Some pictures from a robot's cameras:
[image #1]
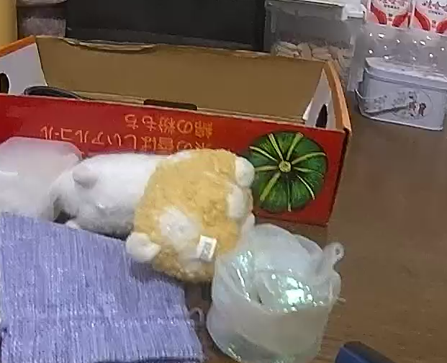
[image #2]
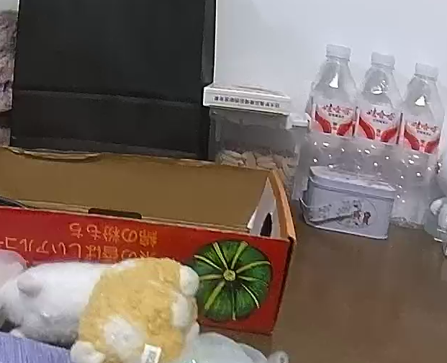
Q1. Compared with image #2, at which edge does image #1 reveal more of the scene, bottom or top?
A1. bottom

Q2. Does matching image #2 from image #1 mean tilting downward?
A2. no

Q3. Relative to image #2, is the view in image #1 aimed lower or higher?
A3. lower

